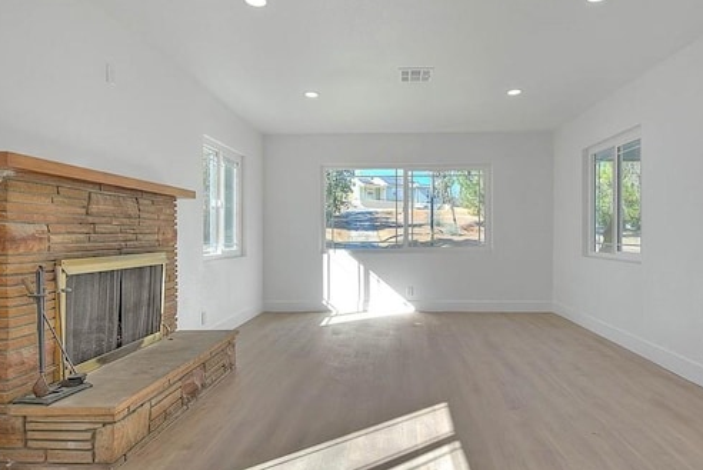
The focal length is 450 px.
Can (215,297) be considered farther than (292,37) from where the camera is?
Yes

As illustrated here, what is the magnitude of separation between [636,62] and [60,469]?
15.6 feet

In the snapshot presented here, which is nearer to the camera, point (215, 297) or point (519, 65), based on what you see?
point (519, 65)

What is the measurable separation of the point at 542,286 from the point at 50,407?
580cm

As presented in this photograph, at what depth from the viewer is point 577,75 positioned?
3.94m

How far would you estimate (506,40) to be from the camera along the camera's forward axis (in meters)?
3.24

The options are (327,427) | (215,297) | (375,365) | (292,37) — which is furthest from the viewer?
(215,297)

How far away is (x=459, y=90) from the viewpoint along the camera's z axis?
445 cm

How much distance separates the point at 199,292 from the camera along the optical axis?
15.0 ft

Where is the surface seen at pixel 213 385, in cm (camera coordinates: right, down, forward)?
(-100, 110, 346)

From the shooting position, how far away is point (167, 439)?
263cm

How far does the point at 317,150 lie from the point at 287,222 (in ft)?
3.69

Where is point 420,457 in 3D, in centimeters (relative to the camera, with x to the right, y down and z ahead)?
(36, 114, 232)

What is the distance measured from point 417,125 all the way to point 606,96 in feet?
7.51

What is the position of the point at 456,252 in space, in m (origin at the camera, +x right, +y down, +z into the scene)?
(1.54, 0.25, 6.44)

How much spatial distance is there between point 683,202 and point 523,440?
2.39 metres

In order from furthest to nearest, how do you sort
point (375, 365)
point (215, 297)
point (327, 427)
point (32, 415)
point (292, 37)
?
1. point (215, 297)
2. point (375, 365)
3. point (292, 37)
4. point (327, 427)
5. point (32, 415)

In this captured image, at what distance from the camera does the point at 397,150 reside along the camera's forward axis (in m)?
6.49

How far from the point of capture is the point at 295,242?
21.8 ft

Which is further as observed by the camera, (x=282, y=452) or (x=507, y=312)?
(x=507, y=312)

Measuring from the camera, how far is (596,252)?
518 centimetres

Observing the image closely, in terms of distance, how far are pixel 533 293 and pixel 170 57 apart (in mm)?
5342

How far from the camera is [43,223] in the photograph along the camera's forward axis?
2.51 m
